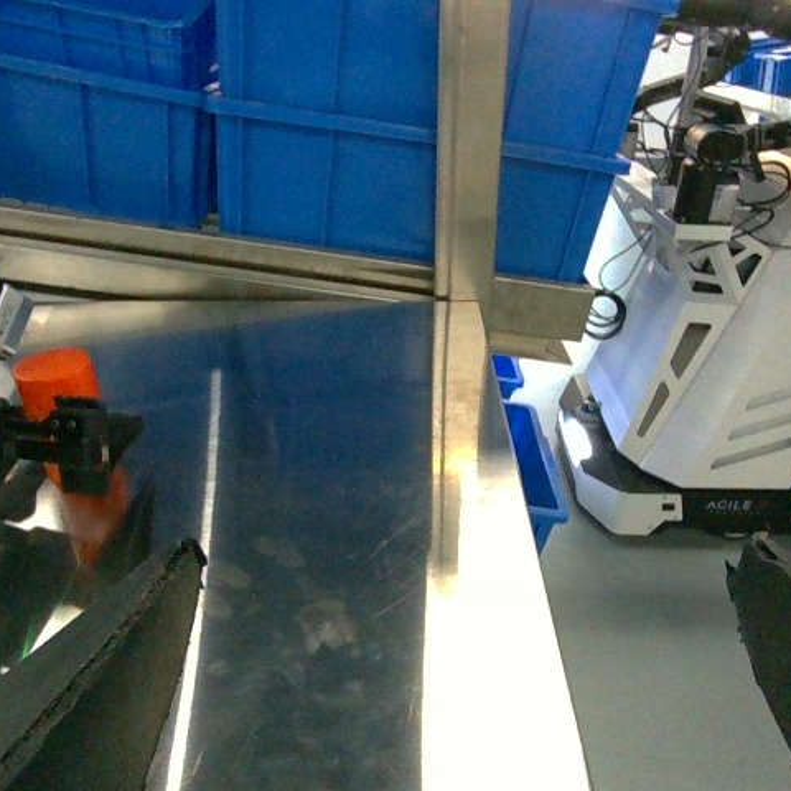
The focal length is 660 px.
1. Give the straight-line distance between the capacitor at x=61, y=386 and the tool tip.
39.4 cm from the fingertips.
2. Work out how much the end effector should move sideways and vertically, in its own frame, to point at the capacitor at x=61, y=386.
Shift 23.0 cm to the left and 12.8 cm down.
